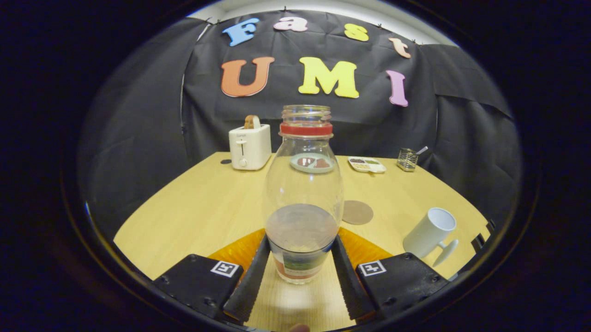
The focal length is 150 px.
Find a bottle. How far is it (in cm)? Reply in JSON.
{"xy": [302, 199], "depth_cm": 8.9}
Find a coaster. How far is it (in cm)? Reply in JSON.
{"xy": [358, 212], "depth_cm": 33.7}
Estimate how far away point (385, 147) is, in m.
0.910
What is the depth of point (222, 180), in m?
0.448
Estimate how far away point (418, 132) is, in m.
0.869
